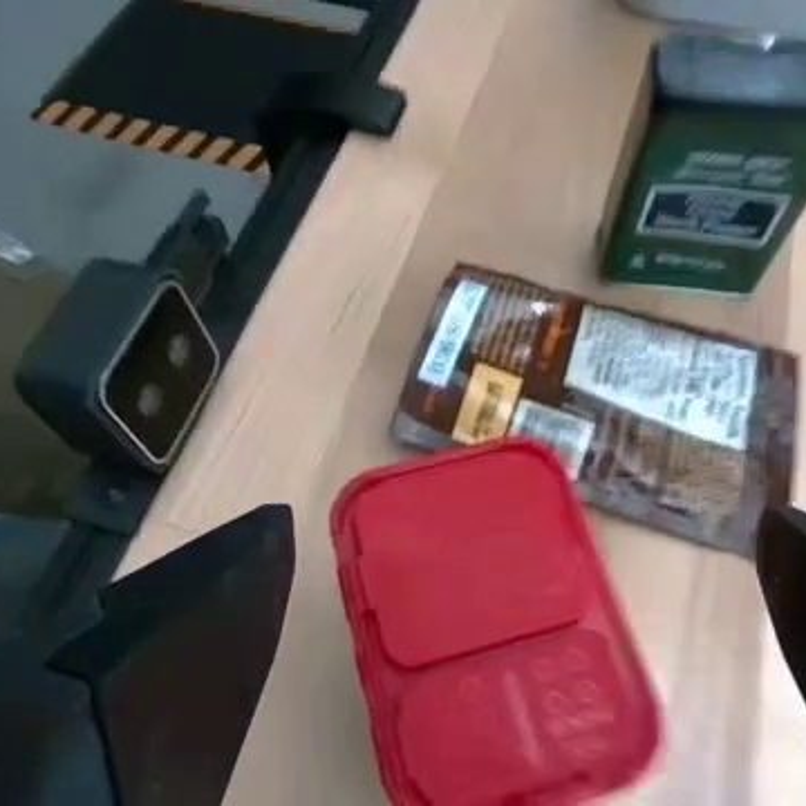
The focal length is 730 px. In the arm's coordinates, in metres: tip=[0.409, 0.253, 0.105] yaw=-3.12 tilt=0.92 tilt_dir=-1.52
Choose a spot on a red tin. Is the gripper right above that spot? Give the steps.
Red tin: pixel (493, 621)
Spot straight below the gripper: (522, 579)
Error right in the image ≈ -0.005 m
Error up in the image ≈ -0.007 m
Image right, in the arm's axes = (cos(yaw), sin(yaw)) = (cos(-3.12), sin(-3.12)) = (-1.000, -0.022)
Image up, in the arm's axes = (-sin(yaw), cos(yaw)) = (0.022, -1.000)
Move = error right × image right + error up × image up = -0.005 × (-1.000, -0.022) + (-0.007) × (0.022, -1.000) = (0.005, 0.007) m
Goal = tip + move = (0.409, 0.253) + (0.005, 0.007) = (0.414, 0.260) m
Length of the move = √(0.005² + 0.007²) = 0.009 m
Lined up (within 0.02 m)? 0.009 < 0.02, so yes
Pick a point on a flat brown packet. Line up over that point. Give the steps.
Flat brown packet: pixel (607, 401)
Spot straight below the gripper: (522, 579)
Error right in the image ≈ 0.033 m
Error up in the image ≈ 0.080 m
Image right, in the arm's axes = (cos(yaw), sin(yaw)) = (cos(-3.12), sin(-3.12)) = (-1.000, -0.022)
Image up, in the arm's axes = (-sin(yaw), cos(yaw)) = (0.022, -1.000)
Move = error right × image right + error up × image up = 0.033 × (-1.000, -0.022) + 0.080 × (0.022, -1.000) = (-0.031, -0.081) m
Goal = tip + move = (0.409, 0.253) + (-0.031, -0.081) = (0.378, 0.172) m
Length of the move = √((-0.031)² + (-0.081)²) = 0.087 m
Lined up before moving (within 0.02 m)? 0.087 ≥ 0.02, so no
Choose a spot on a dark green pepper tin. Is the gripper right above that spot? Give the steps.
Dark green pepper tin: pixel (719, 164)
Spot straight below the gripper: (522, 579)
Error right in the image ≈ 0.066 m
Error up in the image ≈ 0.134 m
Image right, in the arm's axes = (cos(yaw), sin(yaw)) = (cos(-3.12), sin(-3.12)) = (-1.000, -0.022)
Image up, in the arm's axes = (-sin(yaw), cos(yaw)) = (0.022, -1.000)
Move = error right × image right + error up × image up = 0.066 × (-1.000, -0.022) + 0.134 × (0.022, -1.000) = (-0.063, -0.135) m
Goal = tip + move = (0.409, 0.253) + (-0.063, -0.135) = (0.346, 0.118) m
Length of the move = √((-0.063)² + (-0.135)²) = 0.149 m
Lined up (within 0.02 m)? 0.149 ≥ 0.02, so no
